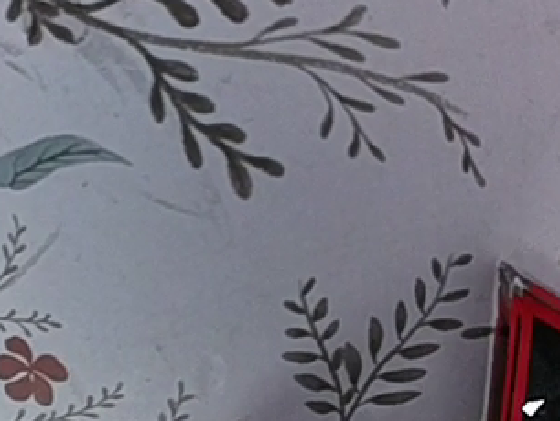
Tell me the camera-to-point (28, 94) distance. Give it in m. Depth: 0.096 m.
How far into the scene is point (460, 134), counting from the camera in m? It's about 0.092 m away.
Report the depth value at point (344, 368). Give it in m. 0.100 m, roughly.
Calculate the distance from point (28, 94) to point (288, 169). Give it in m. It comes to 0.045 m.
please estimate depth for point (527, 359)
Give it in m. The camera is 0.092 m from point (527, 359).
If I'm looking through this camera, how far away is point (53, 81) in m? 0.096 m.
